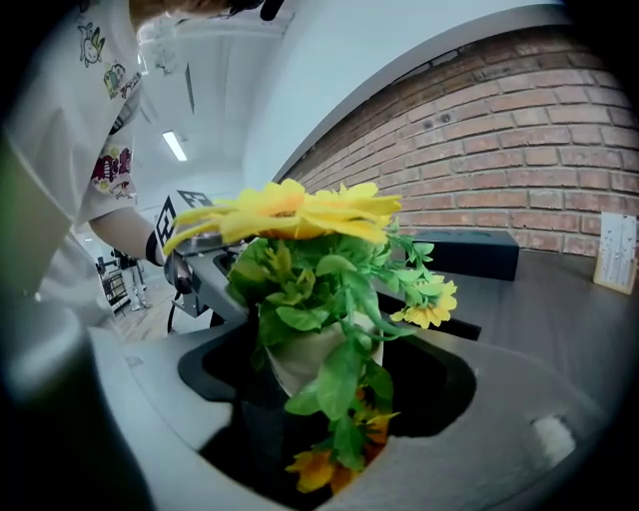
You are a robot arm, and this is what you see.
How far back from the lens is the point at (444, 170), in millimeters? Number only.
389
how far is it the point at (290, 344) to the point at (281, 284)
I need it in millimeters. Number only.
31
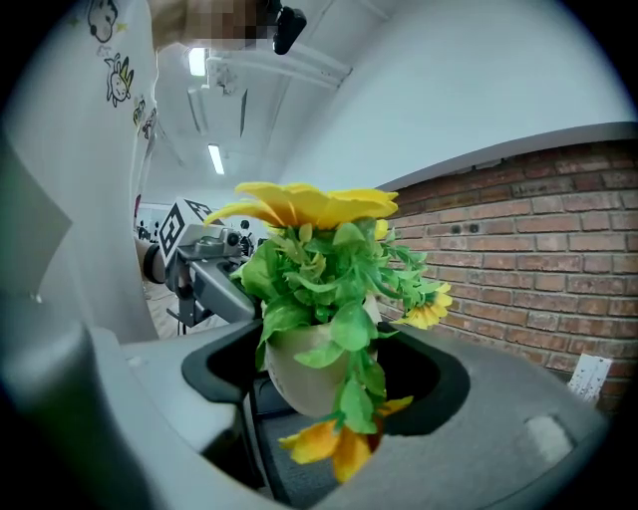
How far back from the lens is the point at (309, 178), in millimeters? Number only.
1521
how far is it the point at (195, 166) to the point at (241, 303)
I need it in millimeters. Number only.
4329
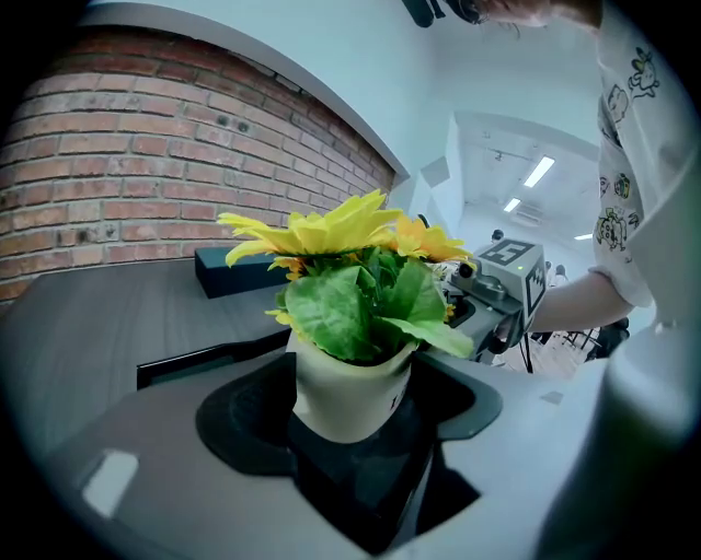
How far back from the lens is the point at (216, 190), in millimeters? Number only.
384
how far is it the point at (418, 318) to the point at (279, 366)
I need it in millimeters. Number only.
72
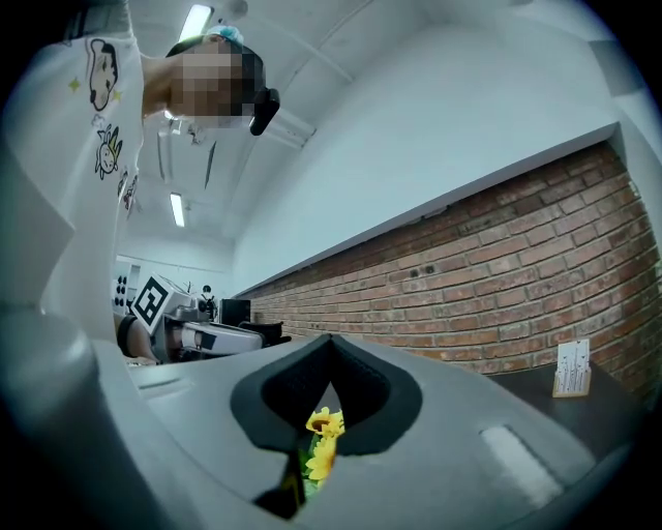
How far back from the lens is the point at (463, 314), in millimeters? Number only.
456
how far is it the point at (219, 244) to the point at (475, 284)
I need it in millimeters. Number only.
4698
